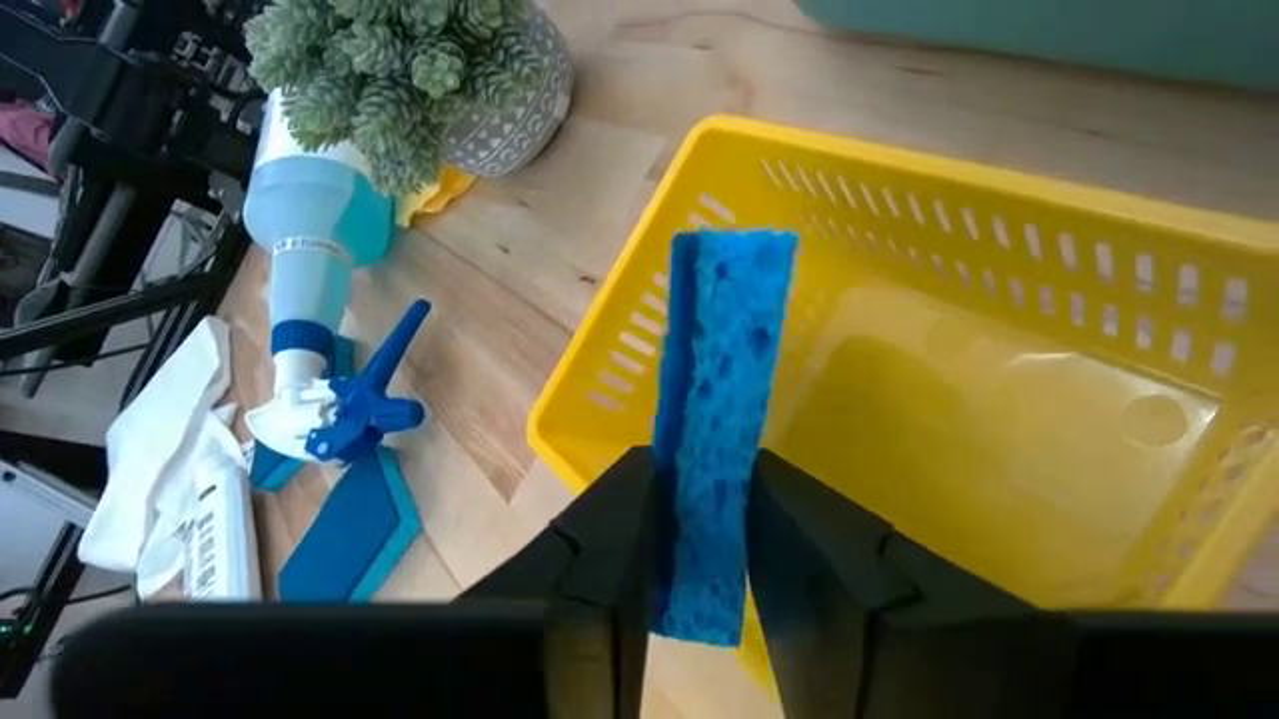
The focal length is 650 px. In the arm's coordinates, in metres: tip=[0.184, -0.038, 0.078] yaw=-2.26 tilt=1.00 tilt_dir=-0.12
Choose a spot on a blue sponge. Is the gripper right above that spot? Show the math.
Blue sponge: at (730, 266)
Going straight down, the gripper lands at: (904, 545)
Gap right in the picture: about 0.020 m (as if seen from straight overhead; perspective puts the point's pixel left of the landing spot)
Gap up in the picture: about 0.022 m
Picture right, in the arm's axes = (cos(yaw), sin(yaw)) = (cos(-2.26), sin(-2.26)) = (-0.636, -0.772)
Picture up, in the arm's axes = (-sin(yaw), cos(yaw)) = (0.772, -0.636)
Move = gap right * picture right + gap up * picture up = 0.020 * (-0.636, -0.772) + 0.022 * (0.772, -0.636) = (0.004, -0.029) m
New position = tip + move = (0.184, -0.038) + (0.004, -0.029) = (0.188, -0.067) m
Distance to move = sqrt(0.004^2 + (-0.029)^2) = 0.029 m
Lined up (within 0.02 m)? 0.029 >= 0.02, so no
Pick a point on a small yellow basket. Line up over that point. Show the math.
Small yellow basket: at (1028, 378)
Going straight down, the gripper lands at: (904, 545)
Gap right in the picture: about 0.039 m
Gap up in the picture: about 0.039 m
Picture right, in the arm's axes = (cos(yaw), sin(yaw)) = (cos(-2.26), sin(-2.26)) = (-0.636, -0.772)
Picture up, in the arm's axes = (-sin(yaw), cos(yaw)) = (0.772, -0.636)
Move = gap right * picture right + gap up * picture up = 0.039 * (-0.636, -0.772) + 0.039 * (0.772, -0.636) = (0.005, -0.055) m
New position = tip + move = (0.184, -0.038) + (0.005, -0.055) = (0.189, -0.093) m
Distance to move = sqrt(0.005^2 + (-0.055)^2) = 0.055 m
Lined up before the move (within 0.02 m)? 0.055 >= 0.02, so no
